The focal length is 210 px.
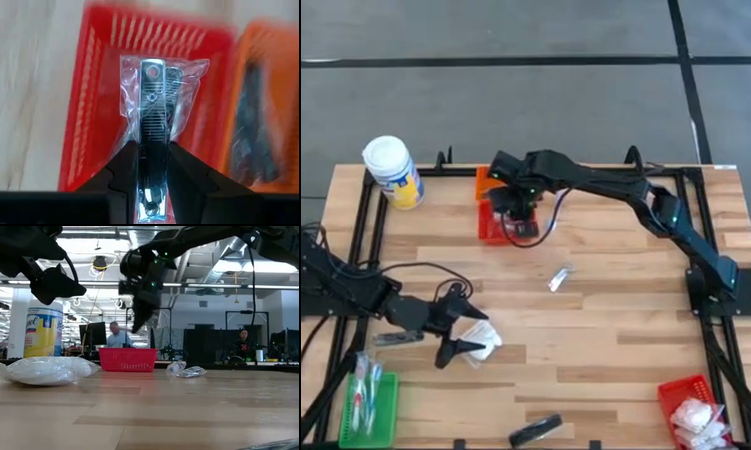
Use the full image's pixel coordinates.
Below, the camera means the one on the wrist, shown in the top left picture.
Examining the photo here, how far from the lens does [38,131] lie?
0.189 metres

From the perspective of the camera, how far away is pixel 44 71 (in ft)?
0.619

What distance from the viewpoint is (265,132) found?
22.1 cm

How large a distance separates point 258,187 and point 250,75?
114 mm

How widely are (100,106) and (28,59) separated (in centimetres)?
8.1

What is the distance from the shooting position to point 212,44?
0.171 m

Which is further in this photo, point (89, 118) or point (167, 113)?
point (89, 118)

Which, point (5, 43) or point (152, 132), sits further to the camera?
point (5, 43)

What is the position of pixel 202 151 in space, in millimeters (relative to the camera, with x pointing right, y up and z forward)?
(47, -35, 188)

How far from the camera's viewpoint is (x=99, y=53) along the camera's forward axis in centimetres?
17.3

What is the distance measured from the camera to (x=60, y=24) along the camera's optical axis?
0.191 meters

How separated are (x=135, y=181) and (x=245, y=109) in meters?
0.169

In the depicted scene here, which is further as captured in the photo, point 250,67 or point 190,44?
point 250,67

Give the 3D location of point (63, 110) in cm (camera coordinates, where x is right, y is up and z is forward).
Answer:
(-8.3, 0.2, 19.3)

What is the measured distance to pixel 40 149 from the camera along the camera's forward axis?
0.621 ft

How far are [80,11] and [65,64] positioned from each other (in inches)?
2.07

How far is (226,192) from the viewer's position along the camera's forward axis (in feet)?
0.196
